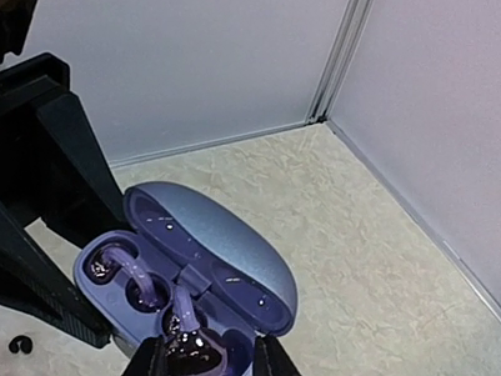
Query: Quick one: lateral offset from the jaws to the purple charging case near (186, 237), in m? Answer in JSON. Use signs: + is left.
Result: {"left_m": 0.006}
Query: The purple charging case near (186, 237) — depth, in m? Answer in JSON.
Result: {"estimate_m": 0.121}
Query: Teleop check: in the wrist view, should I jog up or down to line up with the purple charging case near (186, 237), and how far, in m? Answer in JSON. Positive means down.
Result: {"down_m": -0.010}
